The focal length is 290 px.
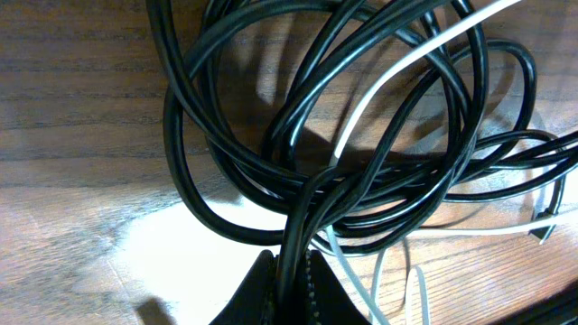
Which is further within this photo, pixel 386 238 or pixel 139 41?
pixel 386 238

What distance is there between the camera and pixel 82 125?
0.079 m

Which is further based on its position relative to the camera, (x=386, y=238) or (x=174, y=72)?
(x=386, y=238)

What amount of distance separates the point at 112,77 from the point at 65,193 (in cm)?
3.8

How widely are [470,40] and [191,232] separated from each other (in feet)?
0.394

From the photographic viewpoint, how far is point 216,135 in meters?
0.079

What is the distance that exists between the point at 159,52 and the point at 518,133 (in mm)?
148

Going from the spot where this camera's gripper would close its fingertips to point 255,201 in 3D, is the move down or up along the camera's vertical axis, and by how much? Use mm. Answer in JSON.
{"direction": "up", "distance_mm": 21}

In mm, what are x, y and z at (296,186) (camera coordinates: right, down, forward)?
(2, 8, 95)

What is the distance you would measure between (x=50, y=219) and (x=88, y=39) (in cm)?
5.5

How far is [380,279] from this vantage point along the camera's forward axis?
0.163 meters

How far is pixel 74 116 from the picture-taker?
7.7 centimetres

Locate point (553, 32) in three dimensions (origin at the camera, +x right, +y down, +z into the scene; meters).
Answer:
(0.113, -0.056, 0.125)

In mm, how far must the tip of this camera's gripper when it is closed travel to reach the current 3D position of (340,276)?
63

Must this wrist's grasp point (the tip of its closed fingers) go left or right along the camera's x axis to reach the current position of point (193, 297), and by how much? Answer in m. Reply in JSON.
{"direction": "left", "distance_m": 0.039}

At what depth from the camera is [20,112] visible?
0.239ft

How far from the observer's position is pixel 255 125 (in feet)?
0.315

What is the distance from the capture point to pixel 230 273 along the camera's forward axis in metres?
0.122

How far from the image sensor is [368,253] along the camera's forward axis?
0.119m

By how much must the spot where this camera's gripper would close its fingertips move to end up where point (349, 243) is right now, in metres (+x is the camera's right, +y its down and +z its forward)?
(0.027, 0.002, 0.035)

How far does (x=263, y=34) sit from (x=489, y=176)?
14.0 centimetres

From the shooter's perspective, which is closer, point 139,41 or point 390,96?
point 139,41

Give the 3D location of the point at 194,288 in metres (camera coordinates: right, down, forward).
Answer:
(-0.039, 0.051, 0.119)

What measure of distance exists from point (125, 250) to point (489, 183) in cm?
17.5

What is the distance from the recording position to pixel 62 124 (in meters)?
0.077
